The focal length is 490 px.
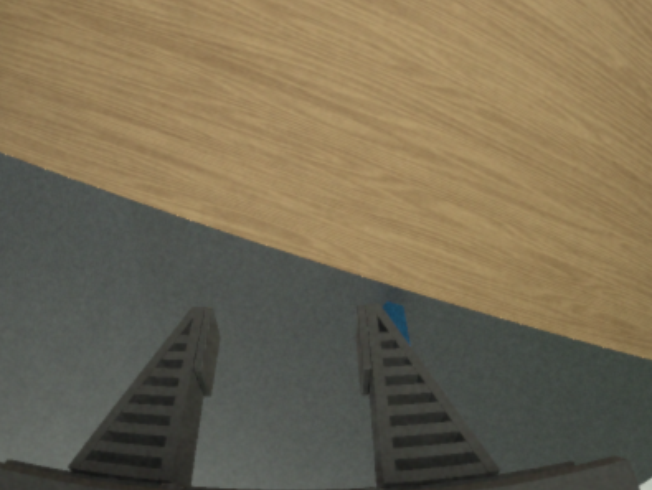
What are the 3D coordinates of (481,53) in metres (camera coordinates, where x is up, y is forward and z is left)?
(0.147, 0.346, -0.122)

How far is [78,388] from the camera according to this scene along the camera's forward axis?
2224 mm

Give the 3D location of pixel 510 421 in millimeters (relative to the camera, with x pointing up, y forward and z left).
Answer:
(-992, 2473, -1028)

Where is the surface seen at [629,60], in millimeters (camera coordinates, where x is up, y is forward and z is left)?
(153, 344, -265)

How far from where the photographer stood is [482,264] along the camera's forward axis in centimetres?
48.7

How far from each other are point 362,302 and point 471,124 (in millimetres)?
1452

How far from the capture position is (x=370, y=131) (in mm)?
389

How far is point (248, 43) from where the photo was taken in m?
0.34

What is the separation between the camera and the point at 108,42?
330mm

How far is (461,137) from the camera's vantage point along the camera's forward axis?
394mm

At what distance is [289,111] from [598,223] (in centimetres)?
33.6

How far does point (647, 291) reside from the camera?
1.740ft

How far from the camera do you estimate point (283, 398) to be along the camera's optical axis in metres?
2.22

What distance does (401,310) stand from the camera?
178.9 cm
